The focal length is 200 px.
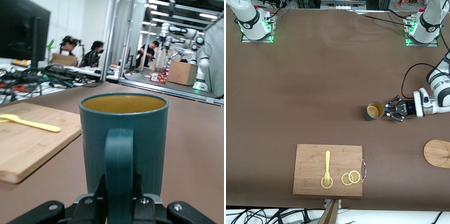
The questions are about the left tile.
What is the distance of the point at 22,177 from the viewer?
308 mm

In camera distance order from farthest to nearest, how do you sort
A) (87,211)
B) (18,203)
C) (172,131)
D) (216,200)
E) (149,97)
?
(172,131), (216,200), (18,203), (149,97), (87,211)

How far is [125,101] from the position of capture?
201mm

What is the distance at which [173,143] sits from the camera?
0.547 meters

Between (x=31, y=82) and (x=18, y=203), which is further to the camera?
(x=31, y=82)

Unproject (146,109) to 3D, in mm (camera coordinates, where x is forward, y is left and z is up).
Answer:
(194, -35, 3)

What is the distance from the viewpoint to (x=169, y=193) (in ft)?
1.065

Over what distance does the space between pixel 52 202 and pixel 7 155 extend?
0.868ft

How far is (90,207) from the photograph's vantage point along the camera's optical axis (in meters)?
0.113

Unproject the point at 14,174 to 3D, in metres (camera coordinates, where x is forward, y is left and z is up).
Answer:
(0.300, 0.142, -0.092)

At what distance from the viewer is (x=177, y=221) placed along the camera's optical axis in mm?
98

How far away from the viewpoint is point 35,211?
11.1 centimetres

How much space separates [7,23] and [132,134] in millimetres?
1039

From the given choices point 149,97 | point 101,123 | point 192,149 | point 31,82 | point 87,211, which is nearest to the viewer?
point 87,211

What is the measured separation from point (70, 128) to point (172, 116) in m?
0.520

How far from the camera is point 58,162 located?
37.3cm

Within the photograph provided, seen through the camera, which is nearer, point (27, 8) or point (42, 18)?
point (27, 8)

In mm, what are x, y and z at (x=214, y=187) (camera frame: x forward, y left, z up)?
(354, -197, -146)

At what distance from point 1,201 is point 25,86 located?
0.670m

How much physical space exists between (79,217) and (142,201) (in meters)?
0.038

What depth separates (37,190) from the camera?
29.3cm

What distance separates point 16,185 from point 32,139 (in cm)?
12.3

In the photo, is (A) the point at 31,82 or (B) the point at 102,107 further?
(A) the point at 31,82
